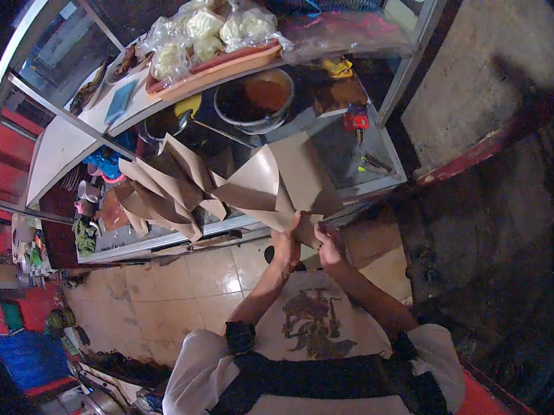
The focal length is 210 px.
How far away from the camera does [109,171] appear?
610mm

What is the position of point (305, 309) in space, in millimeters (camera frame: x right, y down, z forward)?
(55, 202, 387)

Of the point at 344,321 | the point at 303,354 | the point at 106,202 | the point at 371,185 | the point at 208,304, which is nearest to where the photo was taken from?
the point at 303,354

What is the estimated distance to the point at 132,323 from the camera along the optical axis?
150.7 cm

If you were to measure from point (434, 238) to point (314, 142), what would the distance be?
4.241 ft

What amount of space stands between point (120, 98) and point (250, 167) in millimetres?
383

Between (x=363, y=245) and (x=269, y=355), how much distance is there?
50.26 inches

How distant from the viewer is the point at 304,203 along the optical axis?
0.60 metres

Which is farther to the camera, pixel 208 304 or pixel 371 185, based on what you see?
pixel 208 304

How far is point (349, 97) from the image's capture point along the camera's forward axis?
25.17 inches

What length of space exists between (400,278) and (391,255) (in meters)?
0.18

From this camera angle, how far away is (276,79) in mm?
601

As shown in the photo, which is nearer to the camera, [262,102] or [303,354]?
[303,354]

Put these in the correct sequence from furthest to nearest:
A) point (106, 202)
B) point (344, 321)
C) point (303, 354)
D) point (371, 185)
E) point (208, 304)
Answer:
point (208, 304), point (106, 202), point (371, 185), point (344, 321), point (303, 354)

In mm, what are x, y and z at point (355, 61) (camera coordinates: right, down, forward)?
(291, -551, 624)

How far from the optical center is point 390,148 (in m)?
0.59

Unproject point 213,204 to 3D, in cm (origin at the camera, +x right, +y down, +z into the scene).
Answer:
(-19.8, -0.8, 64.3)

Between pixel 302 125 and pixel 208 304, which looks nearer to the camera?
pixel 302 125

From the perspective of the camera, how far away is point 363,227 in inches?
52.40

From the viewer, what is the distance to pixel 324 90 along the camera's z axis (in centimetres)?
66.0

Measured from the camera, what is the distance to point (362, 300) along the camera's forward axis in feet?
1.37

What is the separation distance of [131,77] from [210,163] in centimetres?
34.6

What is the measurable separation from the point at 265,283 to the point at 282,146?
0.40 metres
